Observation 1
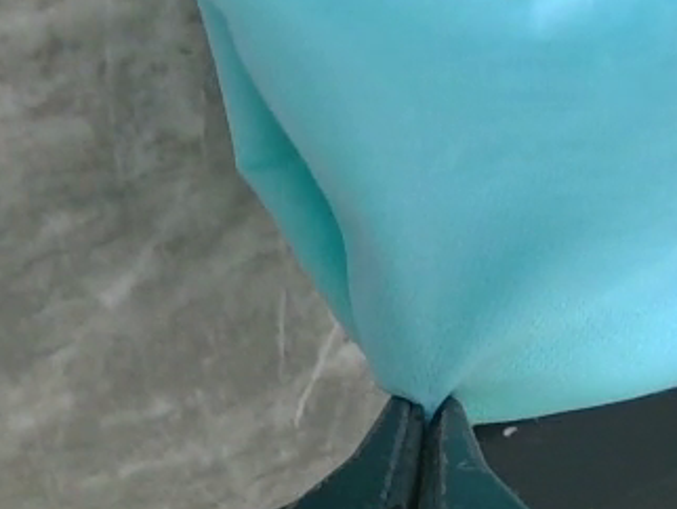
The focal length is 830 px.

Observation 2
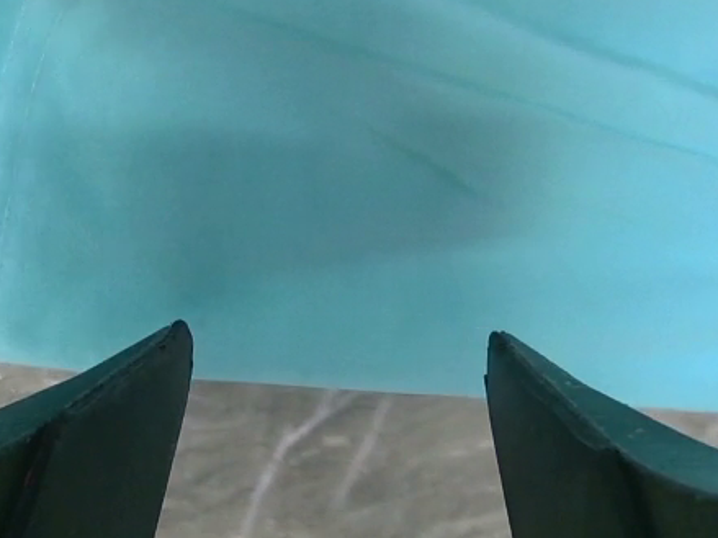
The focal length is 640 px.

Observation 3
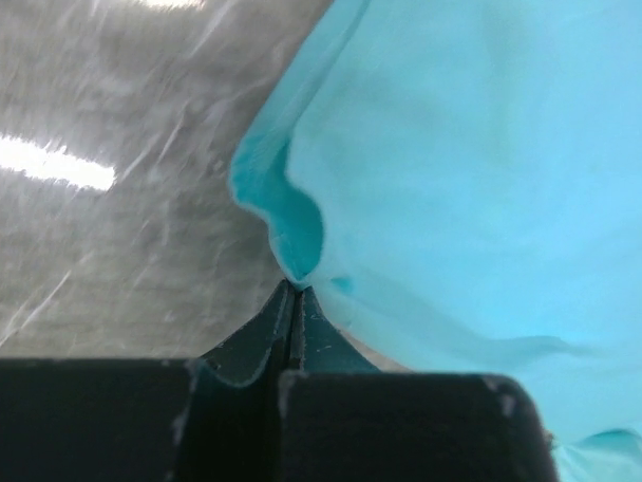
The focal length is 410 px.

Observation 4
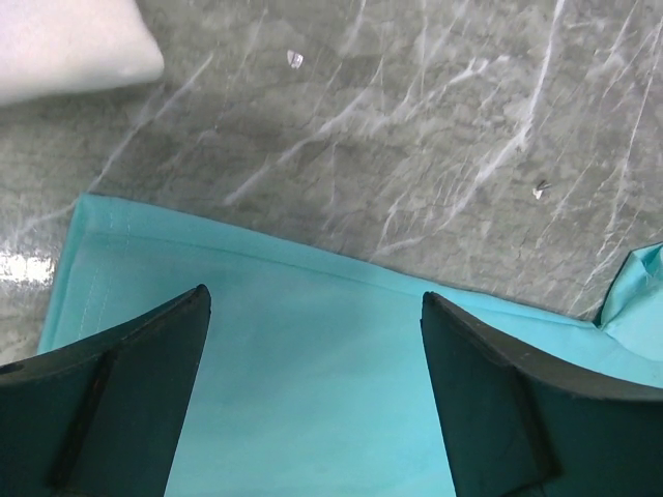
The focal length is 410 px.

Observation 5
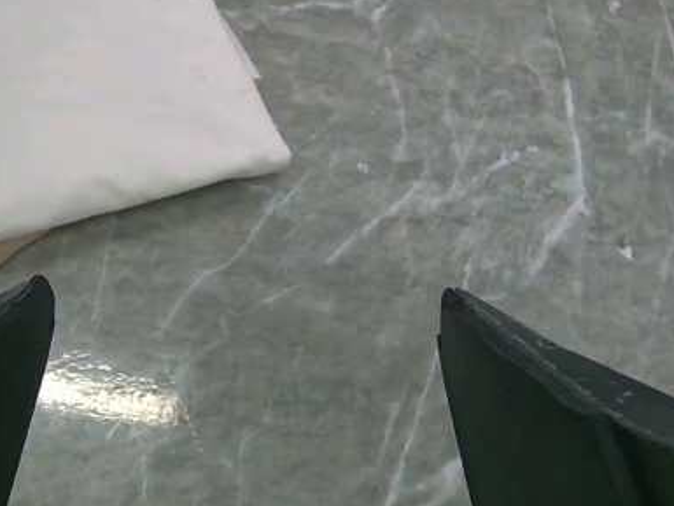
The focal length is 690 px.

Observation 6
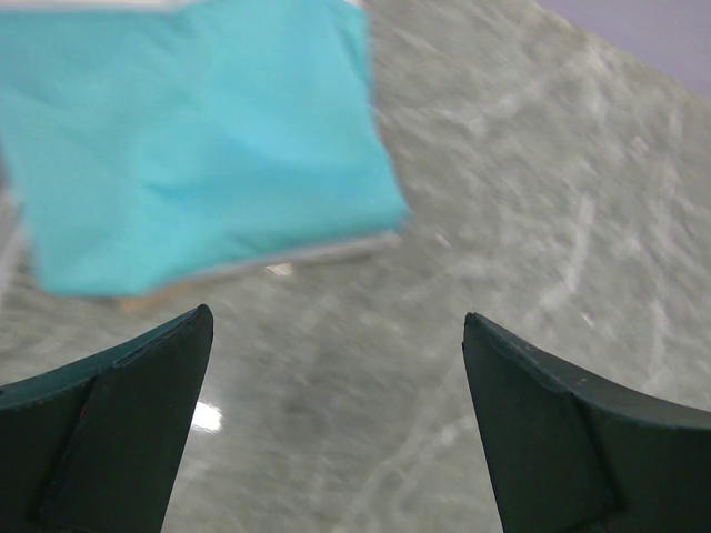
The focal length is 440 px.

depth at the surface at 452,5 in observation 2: 16.4cm
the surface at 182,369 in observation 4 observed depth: 12.3cm
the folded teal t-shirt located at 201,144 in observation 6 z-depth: 29.4cm
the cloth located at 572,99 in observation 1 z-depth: 20.9cm
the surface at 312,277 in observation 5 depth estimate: 38.6cm
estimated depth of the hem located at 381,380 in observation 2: 21.2cm
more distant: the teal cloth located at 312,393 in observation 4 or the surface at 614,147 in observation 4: The surface at 614,147 in observation 4
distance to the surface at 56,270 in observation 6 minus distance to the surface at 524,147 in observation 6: -15.8cm
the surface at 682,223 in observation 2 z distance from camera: 21.4cm
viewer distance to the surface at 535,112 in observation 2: 18.3cm
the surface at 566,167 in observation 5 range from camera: 46.0cm
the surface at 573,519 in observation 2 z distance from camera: 8.9cm
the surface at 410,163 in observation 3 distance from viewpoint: 20.4cm
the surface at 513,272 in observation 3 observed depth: 25.3cm
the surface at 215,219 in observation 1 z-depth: 24.7cm
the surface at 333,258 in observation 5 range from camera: 39.4cm
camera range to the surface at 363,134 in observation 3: 19.2cm
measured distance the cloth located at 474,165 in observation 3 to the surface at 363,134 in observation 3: 6.4cm
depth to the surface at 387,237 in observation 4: 21.4cm
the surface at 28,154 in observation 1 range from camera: 22.1cm
